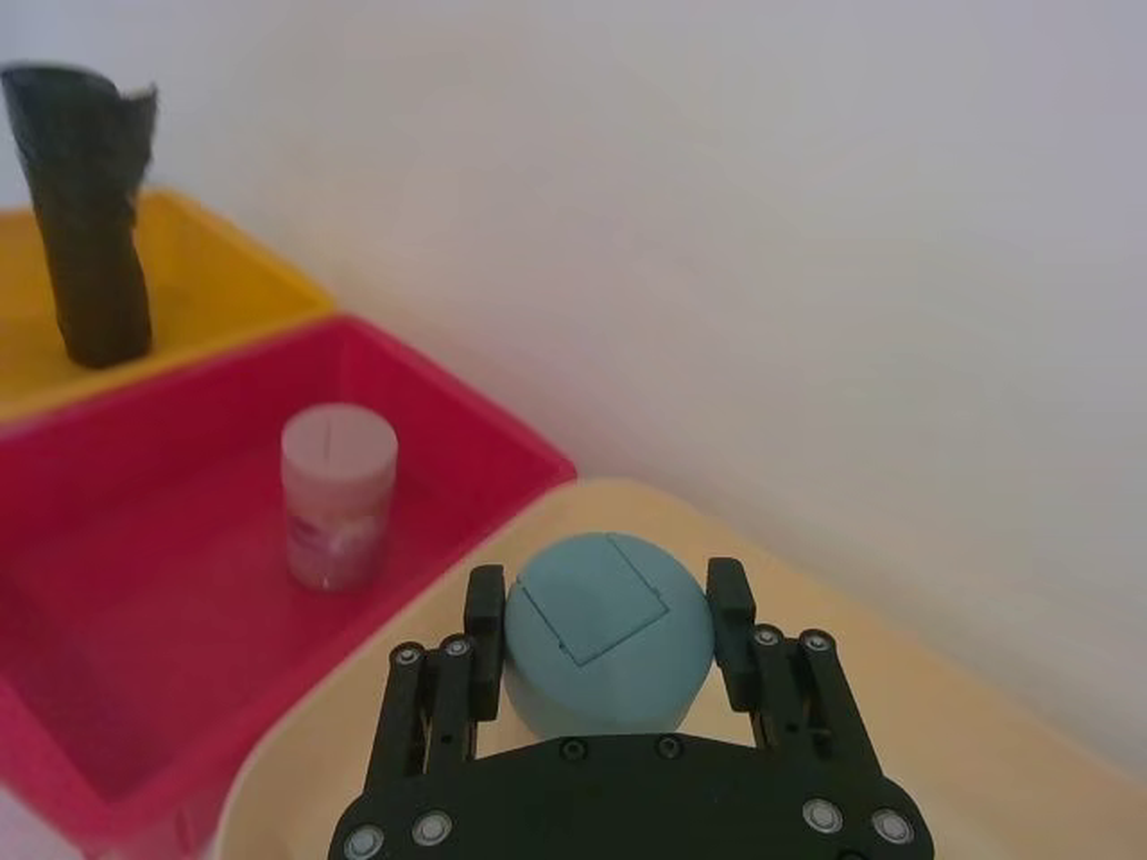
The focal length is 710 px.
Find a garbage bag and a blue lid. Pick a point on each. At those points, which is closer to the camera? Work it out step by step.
Garbage bag: pixel (81, 135), depth ≈ 32.3 cm
Blue lid: pixel (606, 617), depth ≈ 15.7 cm
Compare the depths: 15.7 < 32.3
Closer: blue lid
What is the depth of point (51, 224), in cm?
34.5
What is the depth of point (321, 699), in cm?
23.2
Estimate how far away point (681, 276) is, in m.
0.374
